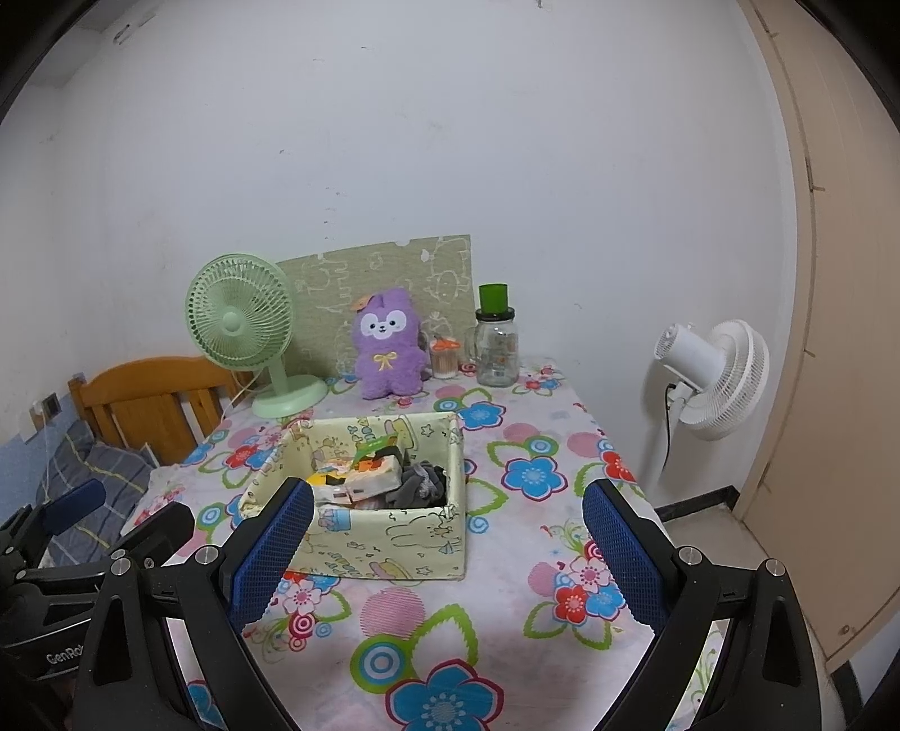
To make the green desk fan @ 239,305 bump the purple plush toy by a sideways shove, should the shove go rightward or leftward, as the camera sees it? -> Rightward.
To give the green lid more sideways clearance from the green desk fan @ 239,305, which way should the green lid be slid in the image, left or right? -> Right.
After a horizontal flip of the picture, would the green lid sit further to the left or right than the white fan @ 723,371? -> Right.
